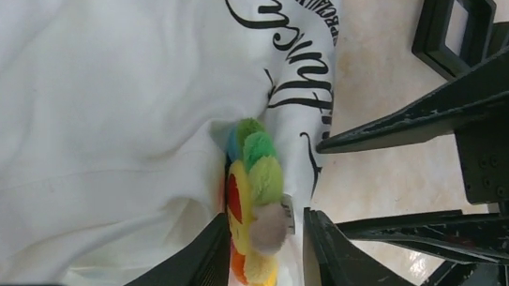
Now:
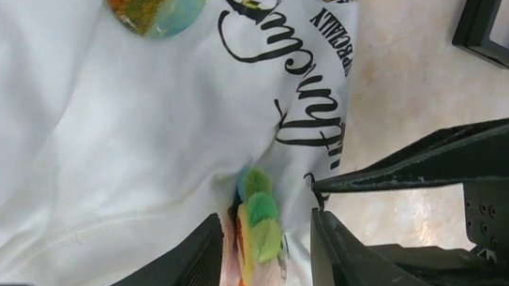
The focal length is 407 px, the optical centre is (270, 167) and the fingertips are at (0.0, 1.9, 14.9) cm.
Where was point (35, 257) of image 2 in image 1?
out of view
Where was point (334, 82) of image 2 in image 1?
[323, 48]
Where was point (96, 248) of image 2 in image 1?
[72, 200]
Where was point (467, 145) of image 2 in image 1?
[477, 70]
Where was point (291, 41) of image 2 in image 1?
[279, 17]
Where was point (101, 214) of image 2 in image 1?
[83, 158]
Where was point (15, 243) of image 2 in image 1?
out of view
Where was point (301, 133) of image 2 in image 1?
[295, 93]
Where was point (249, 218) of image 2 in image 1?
[247, 158]
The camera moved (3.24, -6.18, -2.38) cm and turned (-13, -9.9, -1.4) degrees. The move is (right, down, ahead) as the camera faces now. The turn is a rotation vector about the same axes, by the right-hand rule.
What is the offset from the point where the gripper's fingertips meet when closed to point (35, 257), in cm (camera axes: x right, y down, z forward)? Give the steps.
In image 1: out of view, so can't triangulate
Estimated depth ~ 16.5 cm
Right of the camera ~ -9.7 cm
Down from the camera ~ 3.7 cm
Offset = (right, down, depth) - fingertips = (-9.7, 3.7, 16.5) - (0.0, 1.9, 14.9) = (-9.7, 1.8, 1.6) cm
Between the fingers? no
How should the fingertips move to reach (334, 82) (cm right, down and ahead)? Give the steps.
In image 1: (323, 48)
Lens distortion: small
Without the rotation = (323, 48) rotated by (13, 9.9, 1.4) degrees = (411, -67)
Parallax in y = -67 - 82 = -149 px
Pixels from centre = -67 - 167 = -234 px
Depth = (focal length * move down - pixels from centre * move ahead) / parallax = (407 * (-6.18) - (-234) * (-2.38)) / (-149) = (-2515.26 - 556.92) / (-149) = -3072.18 / (-149) = 20.6 cm
Right of the camera = (x - centre x) * depth / focal length = (334 - 270) * 20.6 / 407 = 3.2 cm
Down from the camera = (y - centre y) * depth / focal length = (82 - 167) * 20.6 / 407 = -4.3 cm
Offset = (right, down, depth) - fingertips = (3.2, -4.3, 20.6) - (0.0, 1.9, 14.9) = (3.2, -6.2, 5.7) cm
Between the fingers? no
